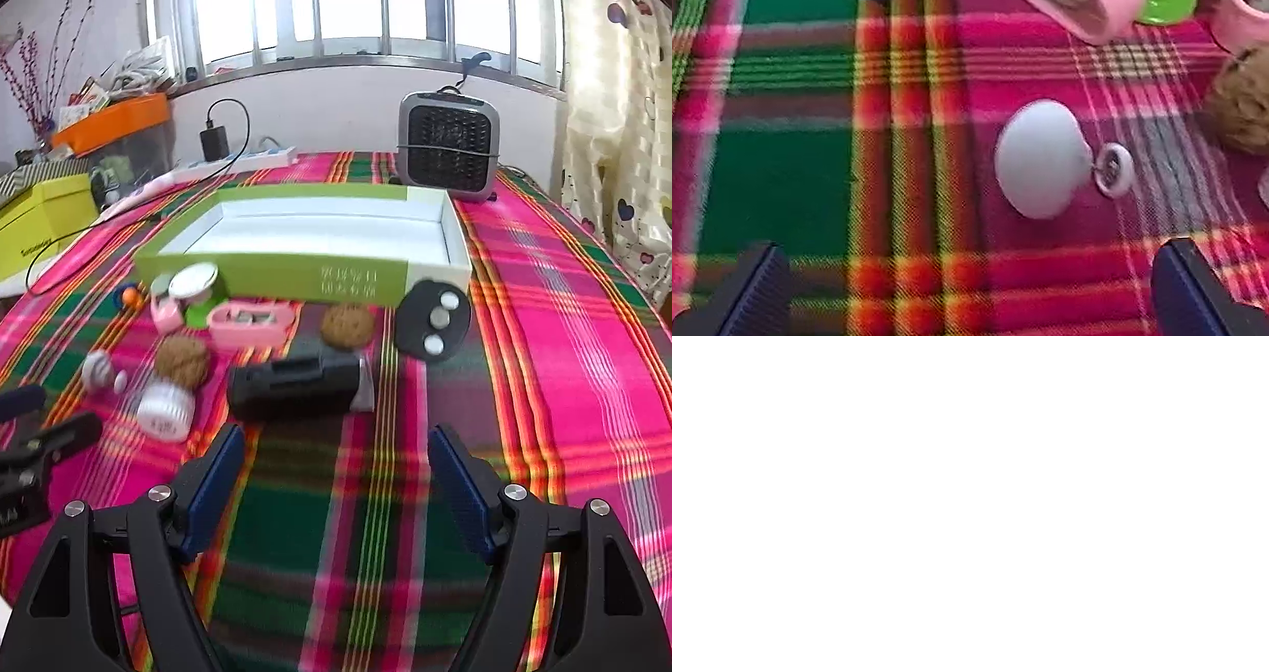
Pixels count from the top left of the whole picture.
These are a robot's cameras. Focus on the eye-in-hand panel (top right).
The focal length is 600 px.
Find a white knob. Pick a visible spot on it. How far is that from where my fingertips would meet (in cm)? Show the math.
Where the fingertips would meet: pixel (969, 248), depth ≈ 13.1 cm
White knob: pixel (1044, 156), depth ≈ 12.4 cm
Forward = object depth - fingertip depth = 12.4 - 13.1 = -0.7 cm
Right of the fingertips ≈ 1.6 cm
Down from the fingertips ≈ -2.1 cm
Total distance = √(forward² + right² + down²) = √((-0.7)² + 1.6² + (-2.1)²) = 2.7 cm
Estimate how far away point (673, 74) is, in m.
0.162
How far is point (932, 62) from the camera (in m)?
0.168
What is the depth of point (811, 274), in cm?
12.6
